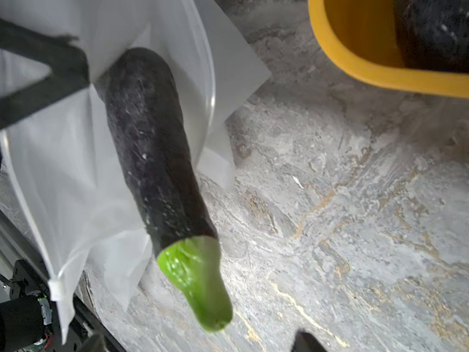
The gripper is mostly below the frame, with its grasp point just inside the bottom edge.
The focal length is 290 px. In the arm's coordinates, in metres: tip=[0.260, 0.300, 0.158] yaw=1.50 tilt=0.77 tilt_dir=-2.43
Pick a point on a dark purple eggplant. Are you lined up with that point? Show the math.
Dark purple eggplant: pixel (155, 155)
Spot straight below the gripper: (317, 269)
Offset right in the image ≈ -0.036 m
Offset up in the image ≈ 0.064 m
Image right, in the arm's axes = (cos(yaw), sin(yaw)) = (cos(1.50), sin(1.50)) = (0.071, 0.997)
Image up, in the arm's axes = (-sin(yaw), cos(yaw)) = (-0.997, 0.071)
Move = offset right × image right + offset up × image up = -0.036 × (0.071, 0.997) + 0.064 × (-0.997, 0.071) = (-0.066, -0.031) m
Goal = tip + move = (0.260, 0.300) + (-0.066, -0.031) = (0.194, 0.269) m
Length of the move = √((-0.066)² + (-0.031)²) = 0.073 m
Lined up (within 0.02 m)? 0.073 ≥ 0.02, so no
